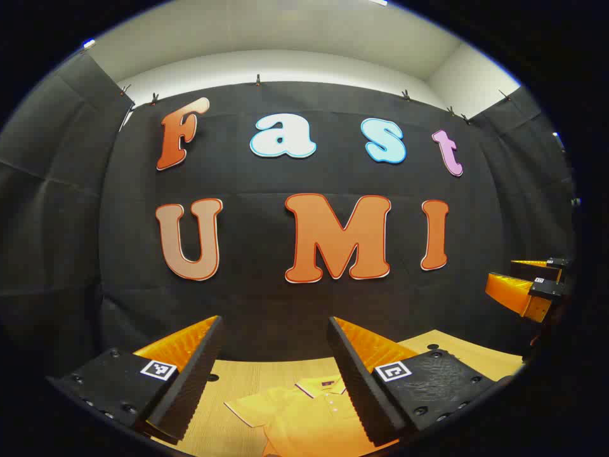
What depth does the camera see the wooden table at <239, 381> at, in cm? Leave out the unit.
45.8

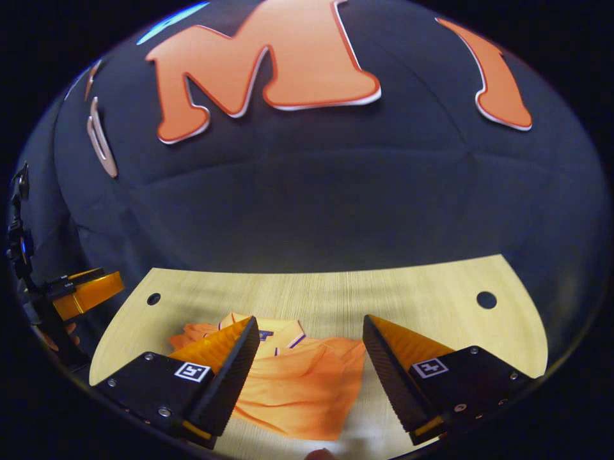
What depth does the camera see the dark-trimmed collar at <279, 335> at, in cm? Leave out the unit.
30.9

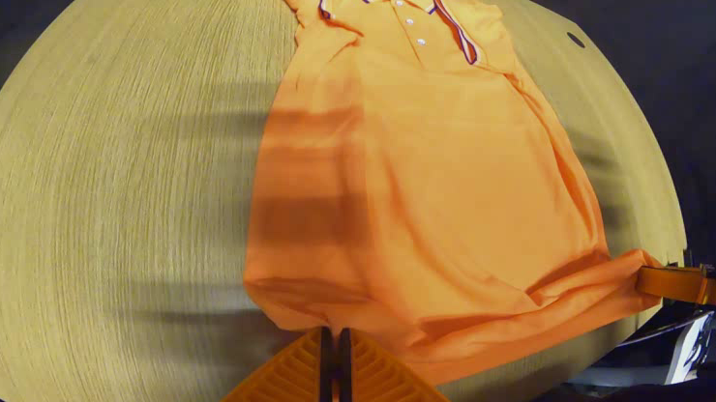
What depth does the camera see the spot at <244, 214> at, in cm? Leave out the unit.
19.6

